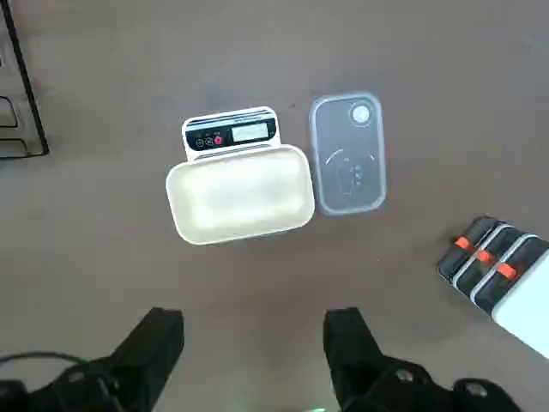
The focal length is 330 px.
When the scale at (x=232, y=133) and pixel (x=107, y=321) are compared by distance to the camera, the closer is the scale at (x=232, y=133).
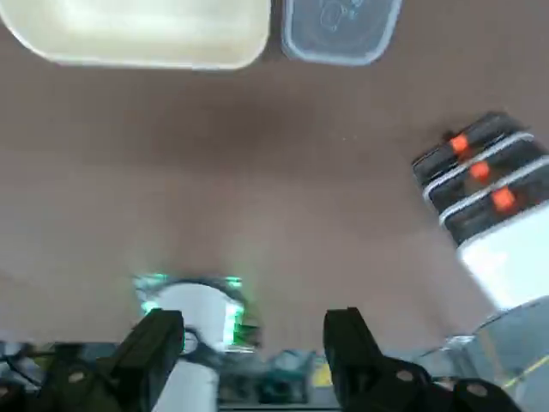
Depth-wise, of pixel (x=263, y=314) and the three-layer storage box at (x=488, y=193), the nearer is the three-layer storage box at (x=488, y=193).
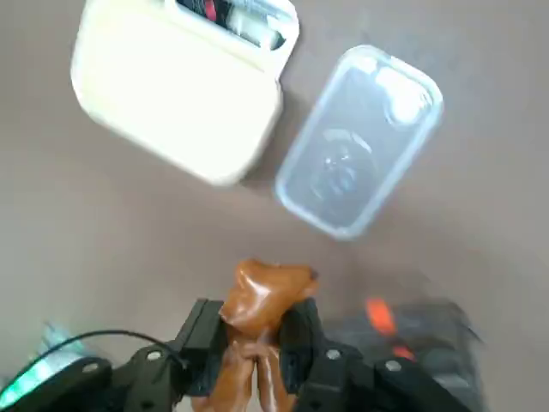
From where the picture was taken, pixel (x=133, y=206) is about 0.46 m away.
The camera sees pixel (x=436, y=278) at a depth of 0.37 m.
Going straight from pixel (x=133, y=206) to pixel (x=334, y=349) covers 0.42 m.
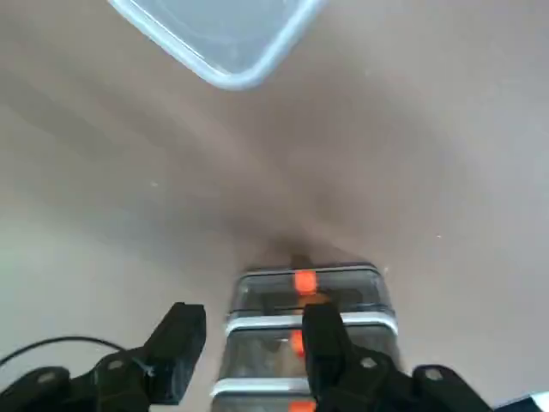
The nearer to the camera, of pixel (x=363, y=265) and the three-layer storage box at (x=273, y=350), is the three-layer storage box at (x=273, y=350).
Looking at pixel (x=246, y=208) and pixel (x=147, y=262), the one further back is pixel (x=147, y=262).
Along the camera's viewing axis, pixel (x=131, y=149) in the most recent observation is 0.24 m out.
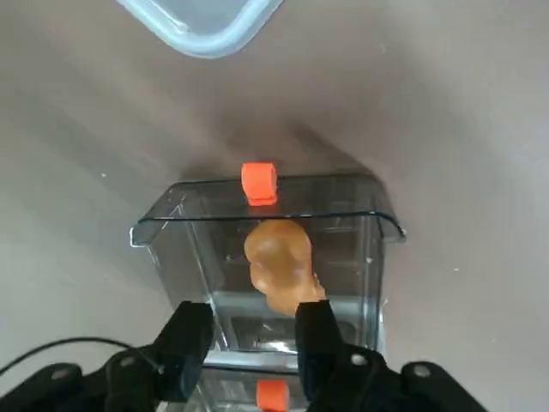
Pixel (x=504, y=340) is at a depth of 0.24 m.
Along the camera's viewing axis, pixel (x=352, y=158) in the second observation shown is 0.45 m out.
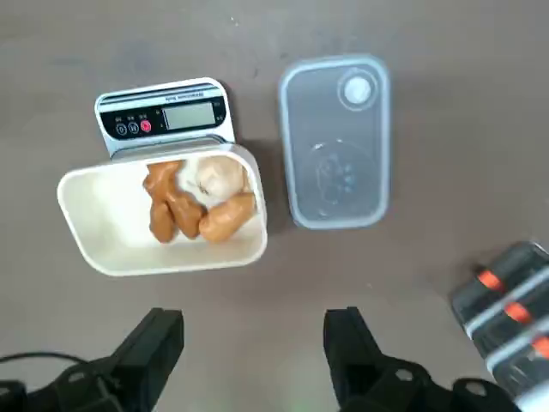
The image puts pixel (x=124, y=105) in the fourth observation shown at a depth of 0.22 m.
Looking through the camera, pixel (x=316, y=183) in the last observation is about 0.39 m away.
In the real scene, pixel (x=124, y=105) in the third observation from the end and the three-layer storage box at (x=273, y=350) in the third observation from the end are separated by 0.20 m, point to point.
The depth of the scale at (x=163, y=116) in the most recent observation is 0.35 m.
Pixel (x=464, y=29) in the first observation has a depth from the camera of 0.50 m.
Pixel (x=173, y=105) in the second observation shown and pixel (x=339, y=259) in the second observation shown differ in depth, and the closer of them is pixel (x=173, y=105) in the second observation shown.
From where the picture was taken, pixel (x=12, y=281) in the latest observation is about 0.49 m away.
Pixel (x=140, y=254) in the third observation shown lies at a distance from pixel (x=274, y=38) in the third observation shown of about 0.33 m.
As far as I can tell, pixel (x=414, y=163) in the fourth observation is 0.23 m from the camera.
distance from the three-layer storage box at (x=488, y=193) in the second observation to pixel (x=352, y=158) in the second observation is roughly 0.17 m
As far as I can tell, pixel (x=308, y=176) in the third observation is 0.38 m from the camera.
